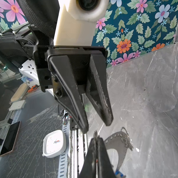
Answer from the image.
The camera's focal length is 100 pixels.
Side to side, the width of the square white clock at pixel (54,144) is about 4.1 inches.
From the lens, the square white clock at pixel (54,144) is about 16.9 inches away.
